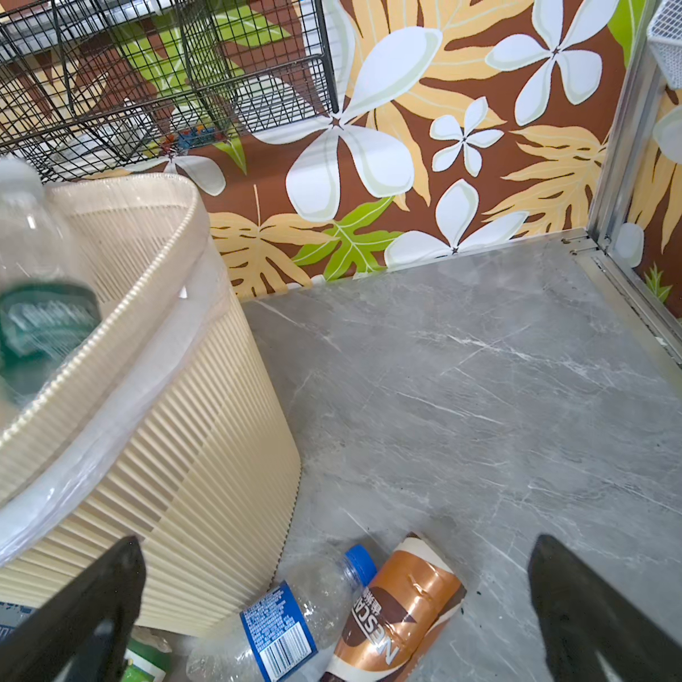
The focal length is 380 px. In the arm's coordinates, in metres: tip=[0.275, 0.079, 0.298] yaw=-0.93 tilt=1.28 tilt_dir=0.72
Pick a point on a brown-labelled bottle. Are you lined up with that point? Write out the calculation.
Brown-labelled bottle: at (402, 603)
Where the gripper would land, going straight down: below the image
Gap right in the image ≈ -0.004 m
Gap up in the image ≈ 0.042 m
Image right, in the arm's axes = (cos(yaw), sin(yaw)) = (cos(-0.93), sin(-0.93)) = (0.598, -0.802)
Image up, in the arm's axes = (-sin(yaw), cos(yaw)) = (0.802, 0.598)
Move = gap right × image right + gap up × image up = -0.004 × (0.598, -0.802) + 0.042 × (0.802, 0.598) = (0.031, 0.028) m
Target = tip + move = (0.275, 0.079) + (0.031, 0.028) = (0.306, 0.107) m
Length of the move = √(0.031² + 0.028²) = 0.042 m
Lined up (within 0.02 m)? 0.042 ≥ 0.02, so no
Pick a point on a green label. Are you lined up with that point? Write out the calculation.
Green label: at (41, 319)
Where the gripper would land, going straight down: below the image
Gap right in the image ≈ -0.228 m
Gap up in the image ≈ 0.181 m
Image right, in the arm's axes = (cos(yaw), sin(yaw)) = (cos(-0.93), sin(-0.93)) = (0.598, -0.802)
Image up, in the arm's axes = (-sin(yaw), cos(yaw)) = (0.802, 0.598)
Move = gap right × image right + gap up × image up = -0.228 × (0.598, -0.802) + 0.181 × (0.802, 0.598) = (0.009, 0.291) m
Target = tip + move = (0.275, 0.079) + (0.009, 0.291) = (0.284, 0.370) m
Length of the move = √(0.009² + 0.291²) = 0.291 m
Lined up (within 0.02 m)? 0.291 ≥ 0.02, so no
